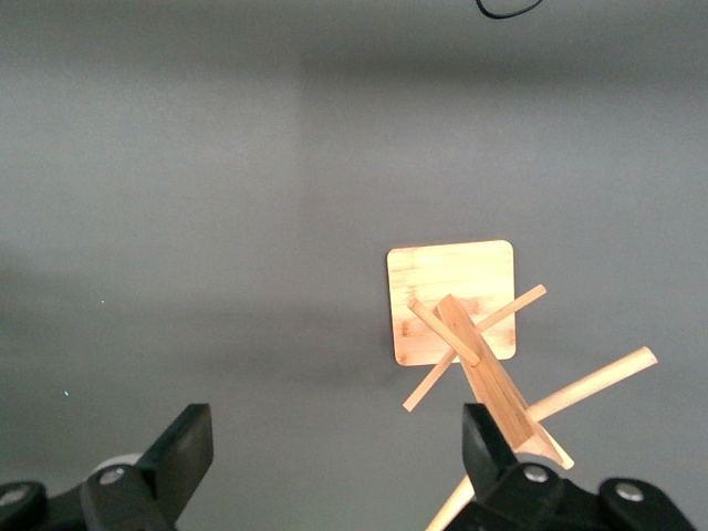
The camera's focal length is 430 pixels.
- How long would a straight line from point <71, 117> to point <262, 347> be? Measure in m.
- 0.399 metres
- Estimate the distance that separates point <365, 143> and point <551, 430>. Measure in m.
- 0.473 metres
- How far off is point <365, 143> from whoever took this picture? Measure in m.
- 0.547 metres
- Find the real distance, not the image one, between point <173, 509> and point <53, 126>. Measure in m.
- 0.623 metres
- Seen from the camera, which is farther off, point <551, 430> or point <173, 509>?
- point <551, 430>
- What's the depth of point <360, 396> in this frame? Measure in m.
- 0.606 metres
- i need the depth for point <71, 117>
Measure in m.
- 0.562 metres
